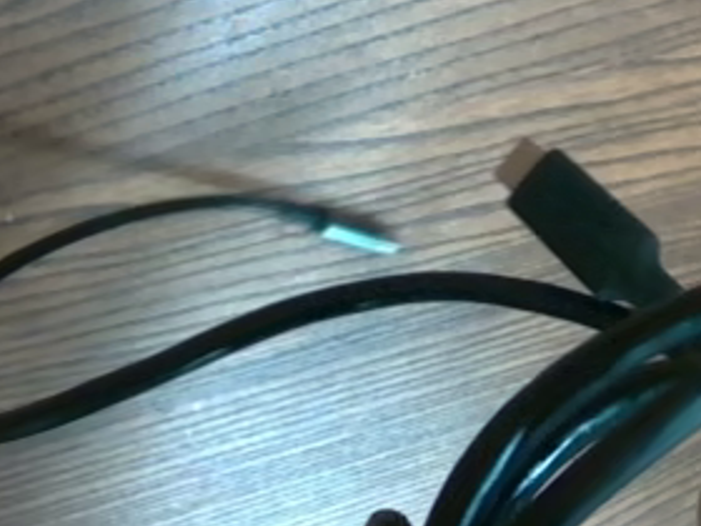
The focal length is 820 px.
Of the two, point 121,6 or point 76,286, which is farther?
point 76,286

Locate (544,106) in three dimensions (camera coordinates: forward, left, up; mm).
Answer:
(290, -71, 57)

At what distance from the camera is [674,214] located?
31.5 cm

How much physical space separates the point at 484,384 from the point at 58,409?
0.15m

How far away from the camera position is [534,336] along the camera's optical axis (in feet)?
1.05

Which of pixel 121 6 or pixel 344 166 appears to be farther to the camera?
pixel 344 166

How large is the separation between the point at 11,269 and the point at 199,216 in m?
0.06

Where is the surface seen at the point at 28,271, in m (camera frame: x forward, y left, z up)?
(0.271, 0.100, -0.003)

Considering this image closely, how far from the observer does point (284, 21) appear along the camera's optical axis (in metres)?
0.26

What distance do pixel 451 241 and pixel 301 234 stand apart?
5.5 centimetres

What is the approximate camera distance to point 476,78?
28.2 cm

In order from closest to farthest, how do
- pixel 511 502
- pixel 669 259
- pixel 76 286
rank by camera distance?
pixel 511 502
pixel 76 286
pixel 669 259

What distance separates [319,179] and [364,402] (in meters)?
0.09

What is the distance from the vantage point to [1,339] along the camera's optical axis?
27.5 centimetres

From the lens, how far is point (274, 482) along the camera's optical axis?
0.31 meters

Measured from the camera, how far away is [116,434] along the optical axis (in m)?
0.29

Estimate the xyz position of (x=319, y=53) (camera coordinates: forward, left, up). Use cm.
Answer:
(26.9, 0.9, 6.8)

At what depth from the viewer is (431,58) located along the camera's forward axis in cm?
27.6

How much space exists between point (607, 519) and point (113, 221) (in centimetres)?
24.5

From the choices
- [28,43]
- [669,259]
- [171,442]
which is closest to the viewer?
[28,43]

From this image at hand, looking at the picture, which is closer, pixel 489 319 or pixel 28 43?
pixel 28 43

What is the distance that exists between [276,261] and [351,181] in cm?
3.8

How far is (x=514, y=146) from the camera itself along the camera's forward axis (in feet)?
0.96
